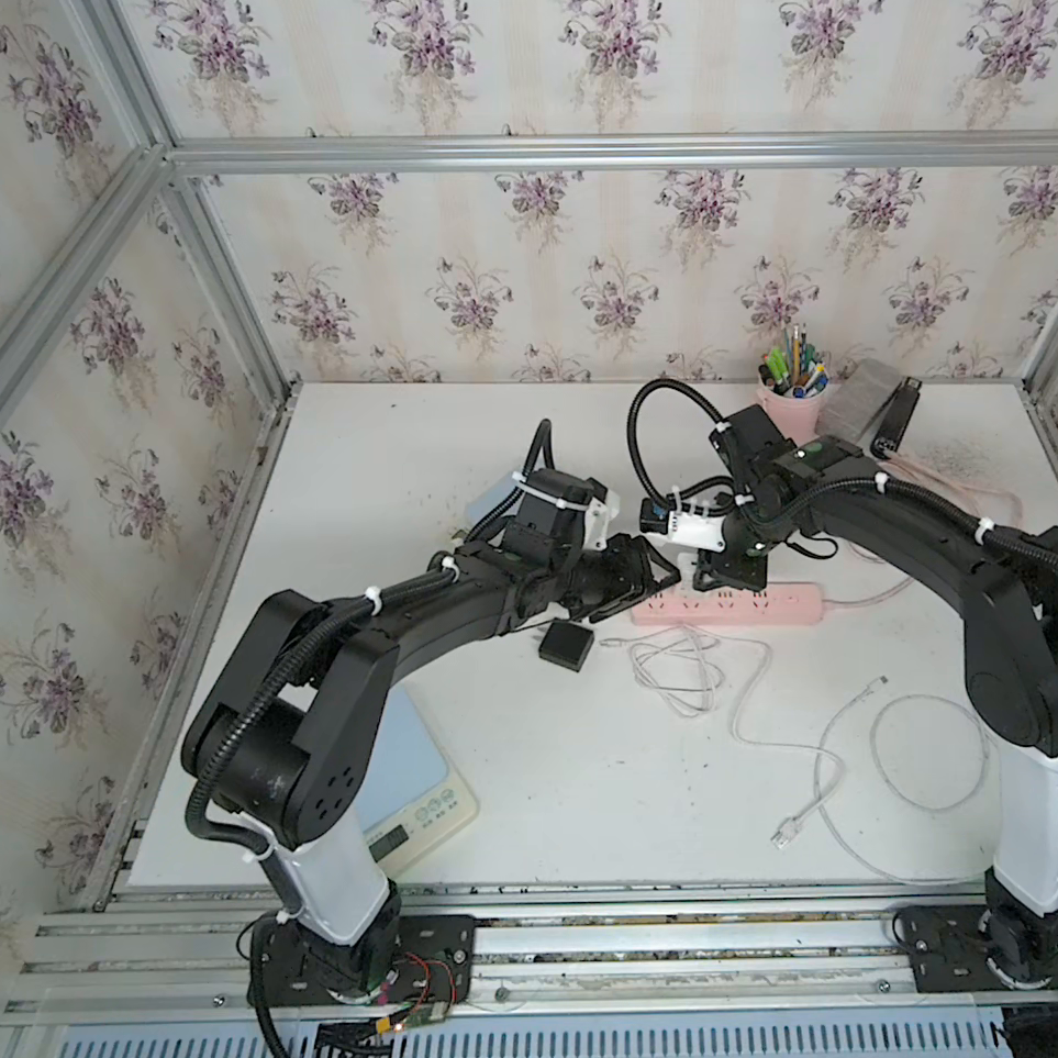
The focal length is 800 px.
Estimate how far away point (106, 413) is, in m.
0.88
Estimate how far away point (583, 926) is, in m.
0.77
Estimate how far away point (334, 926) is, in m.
0.60
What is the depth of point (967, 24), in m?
0.89
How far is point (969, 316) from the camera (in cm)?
119.0
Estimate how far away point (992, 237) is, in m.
1.08
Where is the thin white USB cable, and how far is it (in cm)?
(824, 733), 88.3 cm
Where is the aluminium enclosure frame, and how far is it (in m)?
(176, 153), 0.935 m
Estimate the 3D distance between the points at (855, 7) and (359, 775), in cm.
89.2
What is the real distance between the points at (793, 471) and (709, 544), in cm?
17.5
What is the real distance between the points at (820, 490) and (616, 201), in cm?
55.5
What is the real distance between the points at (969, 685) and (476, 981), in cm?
52.4
